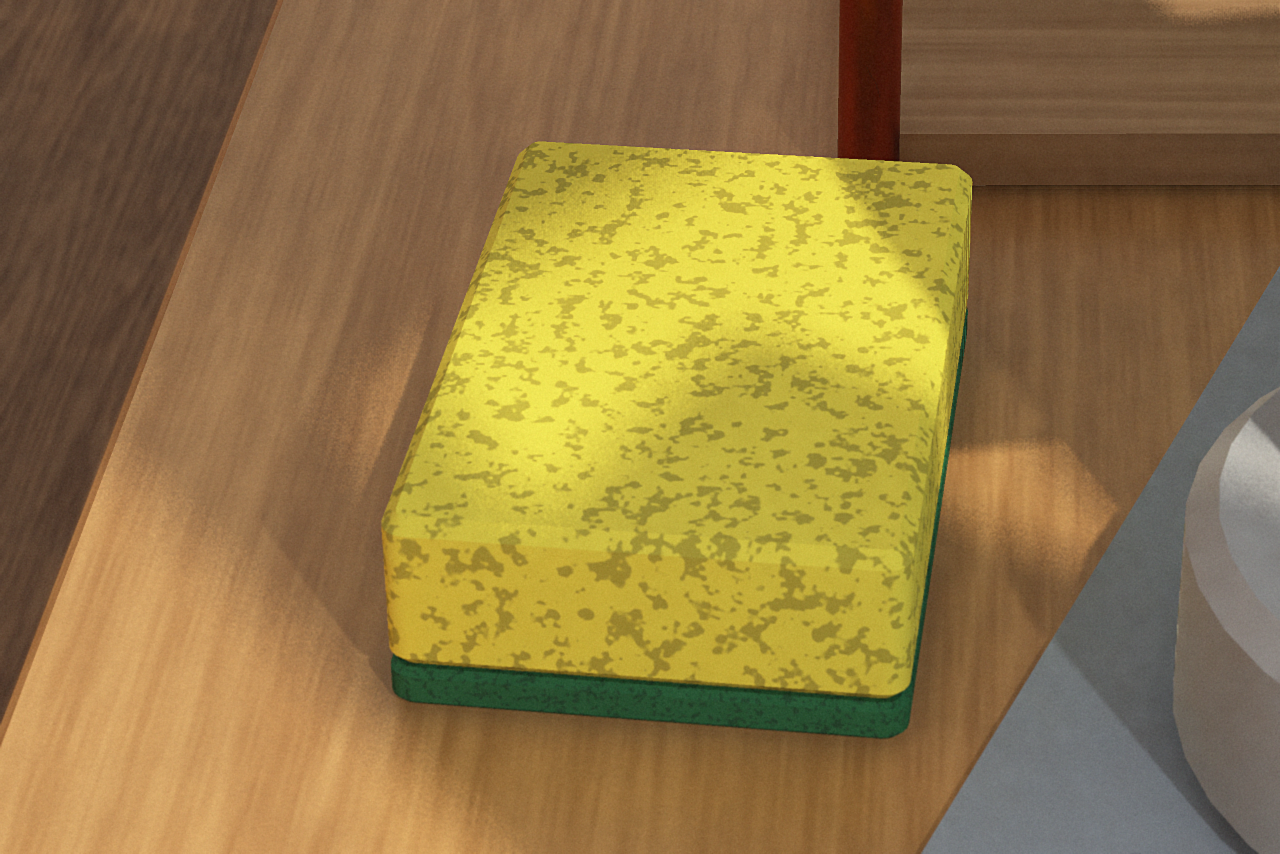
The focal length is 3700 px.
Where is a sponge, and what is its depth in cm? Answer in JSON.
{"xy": [688, 443], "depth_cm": 49.9}
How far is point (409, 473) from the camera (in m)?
0.49
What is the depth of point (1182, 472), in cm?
54.3
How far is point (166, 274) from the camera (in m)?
2.02
